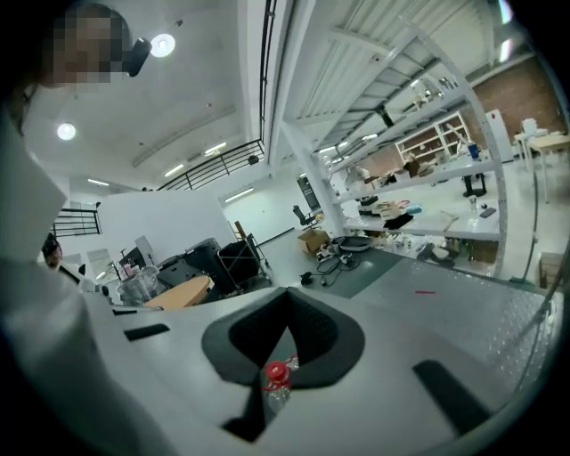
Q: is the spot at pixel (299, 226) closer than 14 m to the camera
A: yep
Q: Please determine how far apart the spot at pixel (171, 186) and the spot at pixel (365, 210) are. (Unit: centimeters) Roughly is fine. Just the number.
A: 600
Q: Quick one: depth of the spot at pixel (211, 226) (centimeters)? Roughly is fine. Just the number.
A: 270
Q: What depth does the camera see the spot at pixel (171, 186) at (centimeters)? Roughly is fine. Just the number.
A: 402
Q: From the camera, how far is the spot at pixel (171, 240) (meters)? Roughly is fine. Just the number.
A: 2.19
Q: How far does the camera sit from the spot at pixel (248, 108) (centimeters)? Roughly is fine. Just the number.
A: 395
